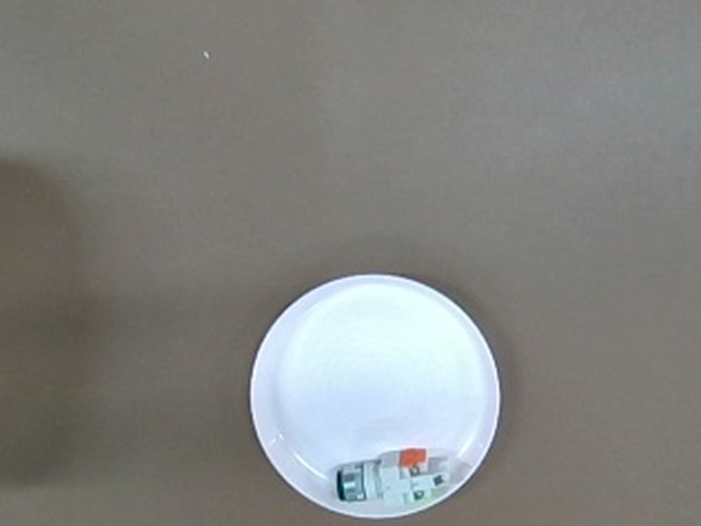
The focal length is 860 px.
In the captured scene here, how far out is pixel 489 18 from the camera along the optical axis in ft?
2.007

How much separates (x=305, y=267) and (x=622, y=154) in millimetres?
248

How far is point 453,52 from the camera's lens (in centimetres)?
61.8

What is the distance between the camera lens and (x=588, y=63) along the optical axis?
60.5cm

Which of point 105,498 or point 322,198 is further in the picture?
point 105,498

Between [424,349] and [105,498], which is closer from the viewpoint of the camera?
[424,349]

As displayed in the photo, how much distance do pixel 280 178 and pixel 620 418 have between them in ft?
1.019

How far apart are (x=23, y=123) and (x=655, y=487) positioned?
1.795ft

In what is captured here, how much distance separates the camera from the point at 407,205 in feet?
2.080

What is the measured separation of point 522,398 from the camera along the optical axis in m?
0.637

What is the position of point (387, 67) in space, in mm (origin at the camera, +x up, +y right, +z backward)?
(142, 28, -625)

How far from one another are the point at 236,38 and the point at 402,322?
240mm

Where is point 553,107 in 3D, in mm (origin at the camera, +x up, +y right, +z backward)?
(113, 148, -612)

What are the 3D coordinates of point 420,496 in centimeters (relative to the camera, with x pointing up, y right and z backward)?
(-17.2, 5.2, -63.1)

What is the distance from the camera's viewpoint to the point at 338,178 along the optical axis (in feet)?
2.095

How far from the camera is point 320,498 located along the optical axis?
2.115ft

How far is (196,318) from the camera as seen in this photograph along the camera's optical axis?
0.664m

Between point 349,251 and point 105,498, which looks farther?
point 105,498

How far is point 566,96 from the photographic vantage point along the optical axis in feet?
2.000

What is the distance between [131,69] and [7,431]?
29.4 cm

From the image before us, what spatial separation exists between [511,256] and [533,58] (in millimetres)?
144
